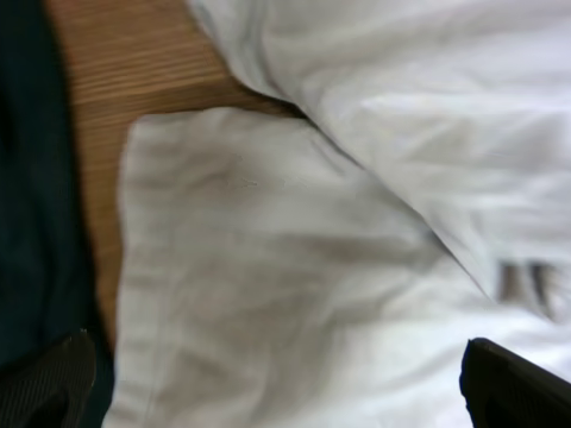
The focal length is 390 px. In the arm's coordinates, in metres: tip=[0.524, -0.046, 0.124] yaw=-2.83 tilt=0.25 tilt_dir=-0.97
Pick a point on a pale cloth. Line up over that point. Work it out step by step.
Pale cloth: at (375, 262)
Spot straight below the gripper: (295, 229)
Error right in the picture ≈ 0.045 m
Error up in the picture ≈ -0.017 m
Picture right, in the arm's axes = (cos(yaw), sin(yaw)) = (cos(-2.83), sin(-2.83)) = (-0.952, -0.307)
Picture up, in the arm's axes = (-sin(yaw), cos(yaw)) = (0.307, -0.952)
Move = error right · picture right + error up · picture up = 0.045 · (-0.952, -0.307) + (-0.017) · (0.307, -0.952) = (-0.048, 0.002) m
Target = tip + move = (0.524, -0.046) + (-0.048, 0.002) = (0.476, -0.044) m
Distance to move = √((-0.048)² + 0.002²) = 0.048 m
Lined up before the move (within 0.02 m)? 0.048 ≥ 0.02, so no
